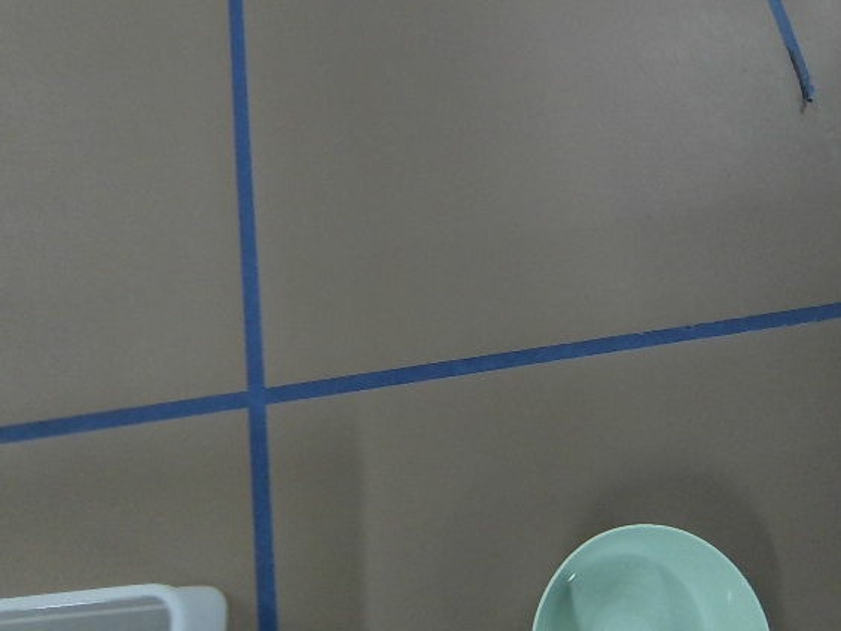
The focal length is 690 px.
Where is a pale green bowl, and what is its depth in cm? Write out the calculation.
Location: (640, 578)
Endpoints: (552, 578), (743, 578)
Span in pixels = 743 - 552 = 191 px
Physical span ≈ 9.7 cm
Depth = focal length × physical span / span in pixels = 690 × 9.7 / 191 = 35.0 cm
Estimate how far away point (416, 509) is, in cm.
38.4
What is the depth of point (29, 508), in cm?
36.9
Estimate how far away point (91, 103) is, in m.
0.450
